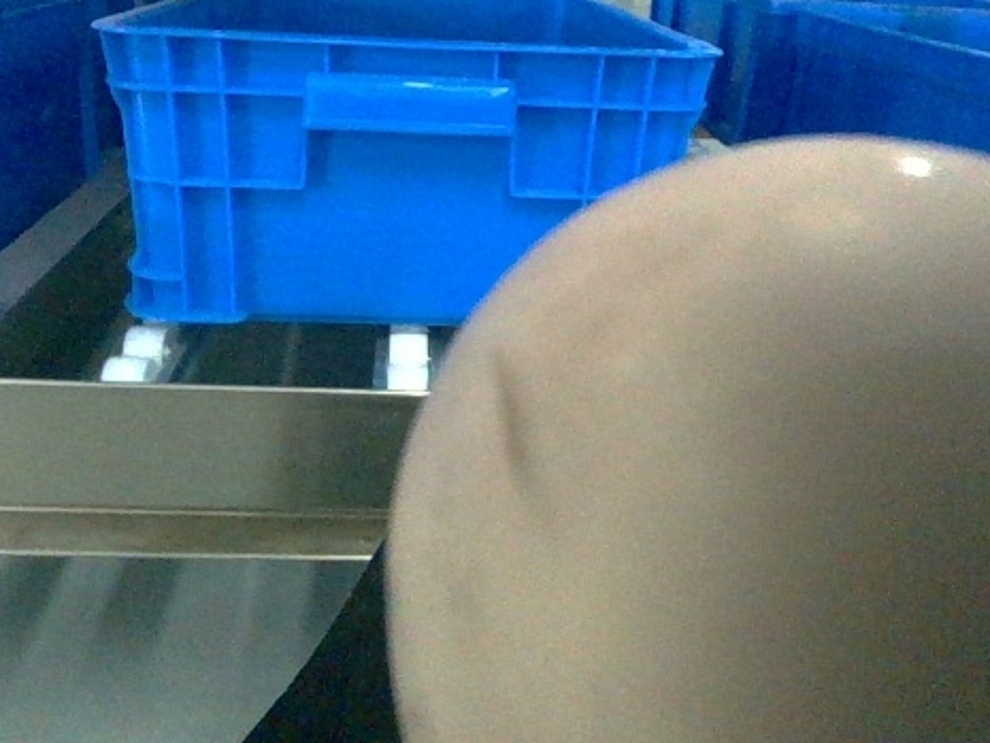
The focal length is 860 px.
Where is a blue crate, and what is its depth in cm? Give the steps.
Location: (350, 150)
Edge pixels: (128, 150), (684, 150)
Apparent span = 684 - 128 = 556 px
Real span ≈ 29.2 cm
Depth = focal length * real span / apparent span = 860 * 29.2 / 556 = 45.2 cm
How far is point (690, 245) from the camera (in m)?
0.08
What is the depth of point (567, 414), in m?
0.07
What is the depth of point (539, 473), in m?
0.07
